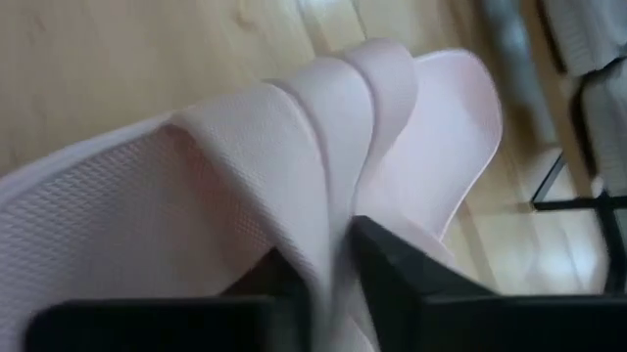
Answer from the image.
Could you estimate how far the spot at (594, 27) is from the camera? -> ~20.9 centimetres
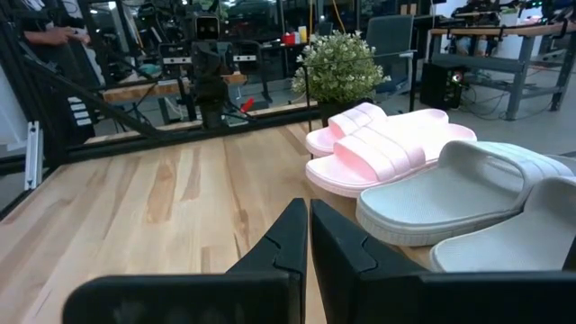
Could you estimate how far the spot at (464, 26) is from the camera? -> ~373.1 centimetres
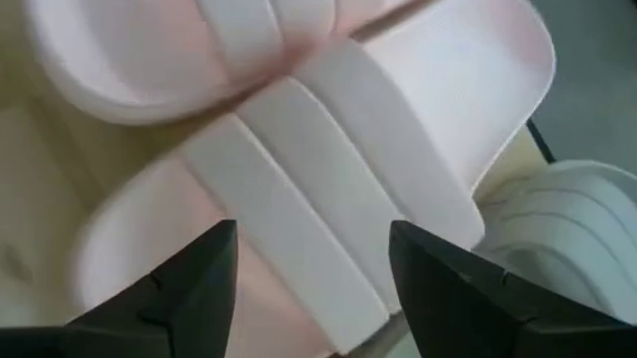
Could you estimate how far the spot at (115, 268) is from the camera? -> ~15.5 centimetres
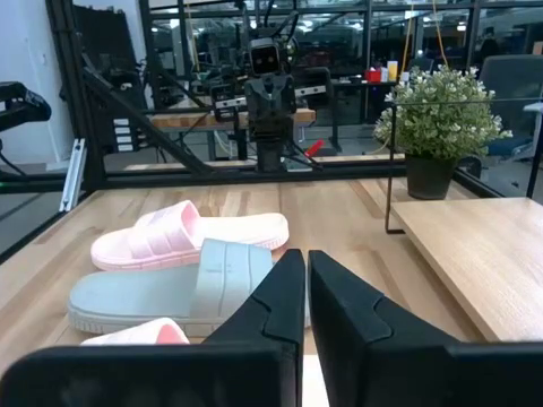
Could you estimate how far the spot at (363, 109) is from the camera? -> ~539.1 centimetres
